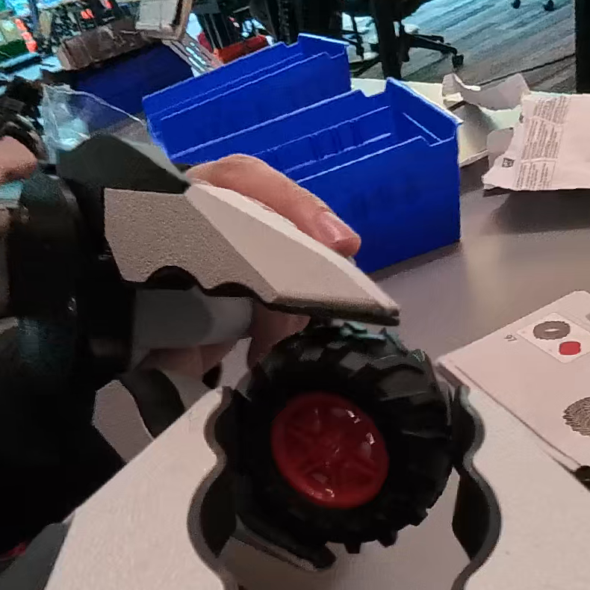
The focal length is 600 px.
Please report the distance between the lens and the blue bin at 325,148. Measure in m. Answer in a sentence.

Looking through the camera, the blue bin at 325,148 is about 0.726 m away.

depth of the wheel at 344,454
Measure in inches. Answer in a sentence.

Measured from the camera, the wheel at 344,454 is 5.3 in away.

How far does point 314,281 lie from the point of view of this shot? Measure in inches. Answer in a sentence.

The z-distance from the camera to point 314,281 is 5.4 in.

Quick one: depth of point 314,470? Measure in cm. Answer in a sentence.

Point 314,470 appears at a camera distance of 13.9 cm.

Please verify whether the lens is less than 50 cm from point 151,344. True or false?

True

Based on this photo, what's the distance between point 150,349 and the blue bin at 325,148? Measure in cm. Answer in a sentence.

The straight-line distance between point 150,349 and the blue bin at 325,148 is 54.3 cm.

